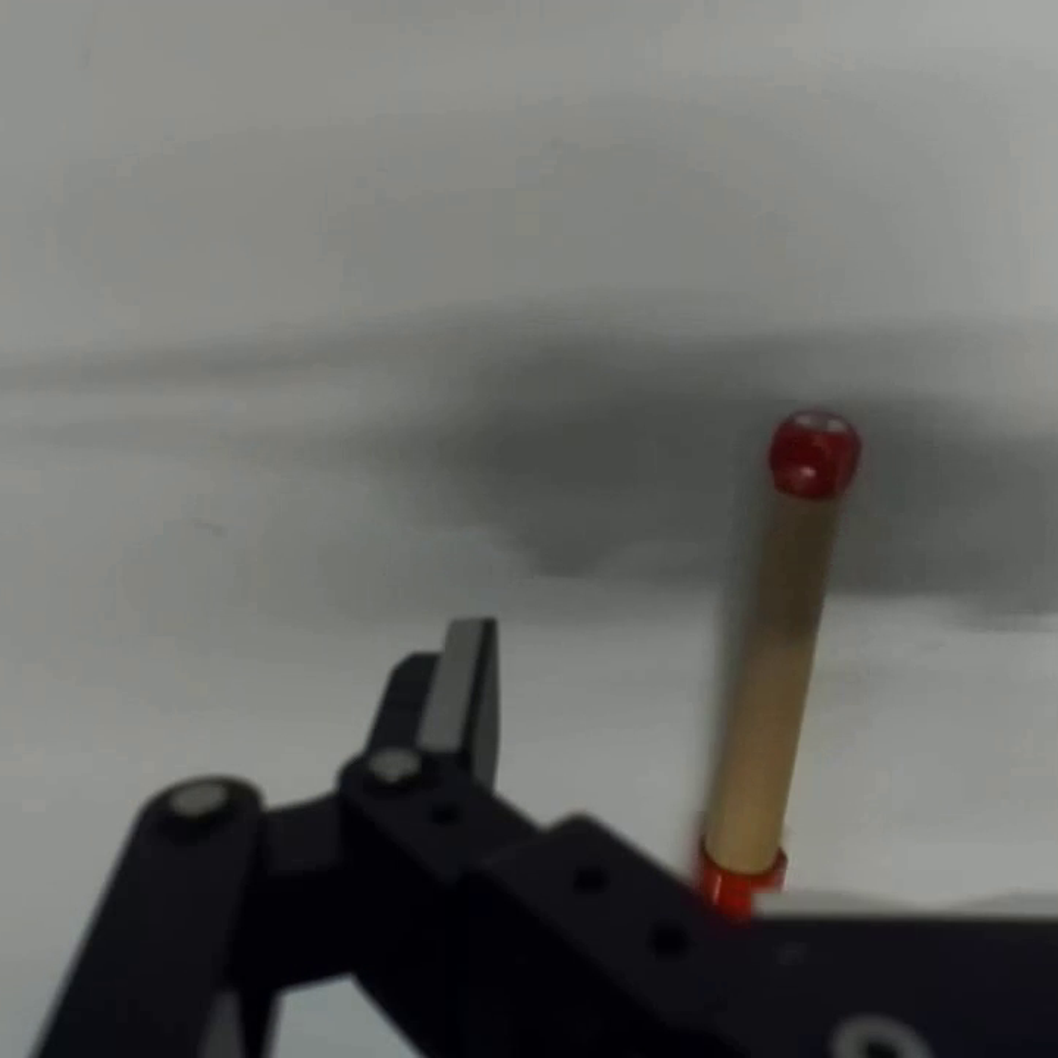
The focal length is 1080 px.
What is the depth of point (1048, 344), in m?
0.17
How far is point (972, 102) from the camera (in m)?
0.16
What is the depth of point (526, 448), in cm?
18.9
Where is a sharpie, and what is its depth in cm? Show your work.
Pixel: (776, 678)
Opposite edges: (727, 653), (813, 669)
Size in pixels = √((813 - 727)² + (669 - 653)²) = 87 px
Physical size ≈ 1.6 cm
Depth = focal length · physical size / size in pixels = 1080 · 1.6 / 87 = 19.9 cm
